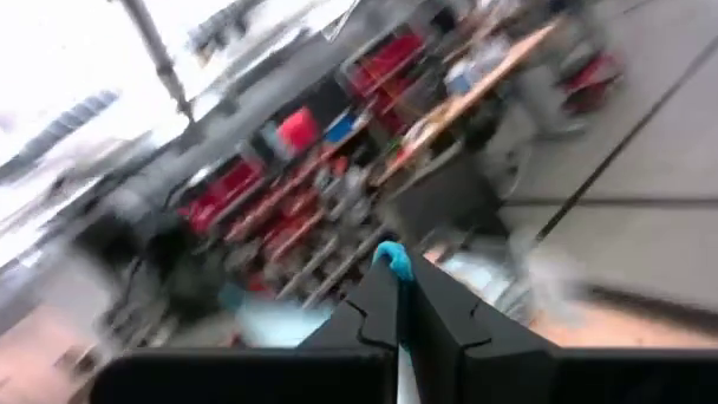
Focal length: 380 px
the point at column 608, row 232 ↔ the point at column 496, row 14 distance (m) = 2.19
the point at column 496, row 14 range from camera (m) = 3.23
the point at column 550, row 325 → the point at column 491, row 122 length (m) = 3.13
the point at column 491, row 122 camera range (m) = 3.38
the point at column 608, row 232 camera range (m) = 1.91
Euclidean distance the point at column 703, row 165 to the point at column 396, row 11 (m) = 3.40
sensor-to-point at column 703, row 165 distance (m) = 1.85
